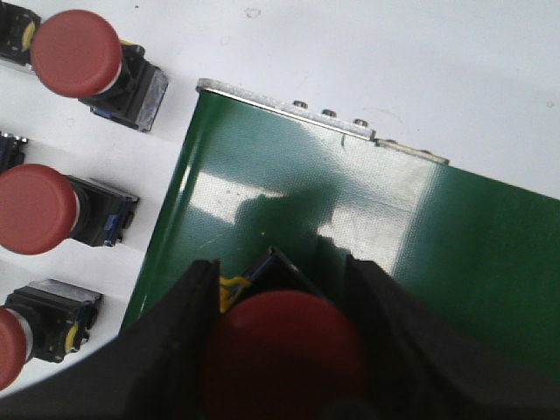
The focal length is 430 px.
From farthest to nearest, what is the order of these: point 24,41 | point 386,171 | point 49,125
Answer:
point 49,125, point 24,41, point 386,171

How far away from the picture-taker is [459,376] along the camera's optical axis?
0.221 feet

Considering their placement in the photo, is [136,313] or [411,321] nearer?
[411,321]

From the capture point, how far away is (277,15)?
0.850 ft

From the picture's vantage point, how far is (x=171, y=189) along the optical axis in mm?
188

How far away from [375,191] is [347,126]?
0.030m

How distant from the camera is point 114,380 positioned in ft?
0.216

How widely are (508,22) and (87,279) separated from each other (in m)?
0.289

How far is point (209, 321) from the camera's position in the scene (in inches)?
4.40

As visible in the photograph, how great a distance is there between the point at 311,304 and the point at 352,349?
14 mm

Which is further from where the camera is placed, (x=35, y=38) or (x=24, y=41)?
(x=24, y=41)

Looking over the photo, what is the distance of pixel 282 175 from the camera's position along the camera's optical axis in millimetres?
182

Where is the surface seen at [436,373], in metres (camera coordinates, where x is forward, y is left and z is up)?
(0.070, -0.025, -0.030)

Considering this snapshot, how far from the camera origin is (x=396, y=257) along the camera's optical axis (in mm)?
179

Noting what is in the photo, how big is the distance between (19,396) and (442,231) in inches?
6.17

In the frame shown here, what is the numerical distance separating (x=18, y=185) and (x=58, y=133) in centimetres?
8.8

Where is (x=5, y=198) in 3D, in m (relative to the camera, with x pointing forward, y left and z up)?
(0.180, 0.115, -0.003)

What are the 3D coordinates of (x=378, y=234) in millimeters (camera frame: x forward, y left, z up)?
(179, -41, -18)

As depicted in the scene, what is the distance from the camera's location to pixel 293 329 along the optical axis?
100 millimetres

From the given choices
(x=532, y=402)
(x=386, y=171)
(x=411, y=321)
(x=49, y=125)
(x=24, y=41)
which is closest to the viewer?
(x=532, y=402)

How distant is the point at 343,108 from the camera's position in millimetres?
254

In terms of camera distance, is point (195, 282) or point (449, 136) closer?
point (195, 282)

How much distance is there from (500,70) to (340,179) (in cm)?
14.1
